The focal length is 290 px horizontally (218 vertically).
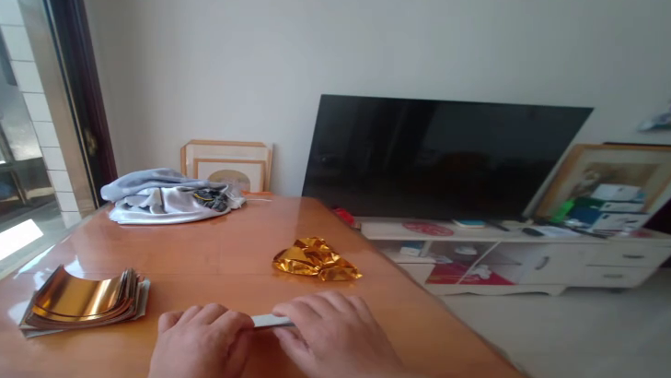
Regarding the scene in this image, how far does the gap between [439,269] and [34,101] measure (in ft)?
7.903

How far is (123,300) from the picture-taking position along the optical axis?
1.032 feet

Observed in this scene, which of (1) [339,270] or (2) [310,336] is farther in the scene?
(1) [339,270]

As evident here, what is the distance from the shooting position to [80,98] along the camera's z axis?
1.051 meters

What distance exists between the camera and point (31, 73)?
98.5 cm

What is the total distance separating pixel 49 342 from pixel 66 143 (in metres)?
1.250

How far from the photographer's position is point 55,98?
39.63 inches

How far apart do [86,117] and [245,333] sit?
1376 mm

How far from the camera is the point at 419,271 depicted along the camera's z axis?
5.656ft

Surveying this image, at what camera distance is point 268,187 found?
1.659 meters

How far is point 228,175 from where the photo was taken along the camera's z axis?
5.153 ft

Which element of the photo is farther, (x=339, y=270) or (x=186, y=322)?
(x=339, y=270)

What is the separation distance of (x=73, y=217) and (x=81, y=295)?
136.9cm

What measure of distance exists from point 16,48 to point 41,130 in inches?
14.47

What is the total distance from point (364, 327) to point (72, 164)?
1.515 metres

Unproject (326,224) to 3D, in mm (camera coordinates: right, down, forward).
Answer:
(-31, 145, 935)

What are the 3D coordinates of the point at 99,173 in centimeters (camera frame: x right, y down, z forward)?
(-106.5, -12.4, 115.5)

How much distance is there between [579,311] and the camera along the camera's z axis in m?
2.455

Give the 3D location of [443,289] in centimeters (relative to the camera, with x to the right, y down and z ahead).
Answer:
(64.1, 82.7, 195.4)

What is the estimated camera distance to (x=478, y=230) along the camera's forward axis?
6.320 ft
